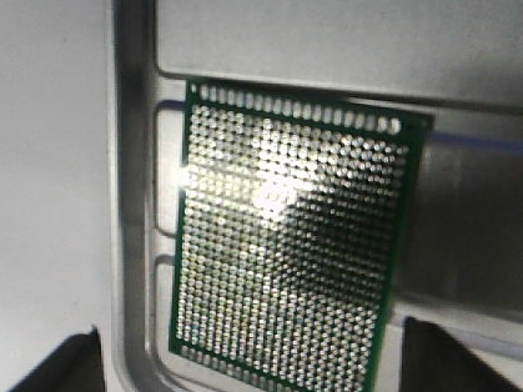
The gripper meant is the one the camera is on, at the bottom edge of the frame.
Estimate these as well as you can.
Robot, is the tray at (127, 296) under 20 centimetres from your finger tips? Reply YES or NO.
YES.
